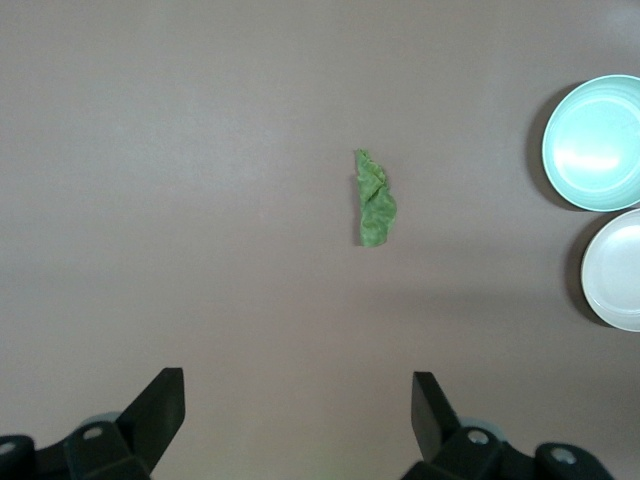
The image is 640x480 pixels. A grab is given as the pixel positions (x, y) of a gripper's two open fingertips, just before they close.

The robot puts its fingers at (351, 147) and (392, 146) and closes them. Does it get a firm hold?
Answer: No

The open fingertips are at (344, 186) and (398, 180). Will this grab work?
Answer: Yes

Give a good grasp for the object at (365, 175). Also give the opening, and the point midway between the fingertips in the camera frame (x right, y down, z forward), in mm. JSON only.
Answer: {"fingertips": [[357, 206], [396, 199]], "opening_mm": 63, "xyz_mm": [85, -65, 614]}

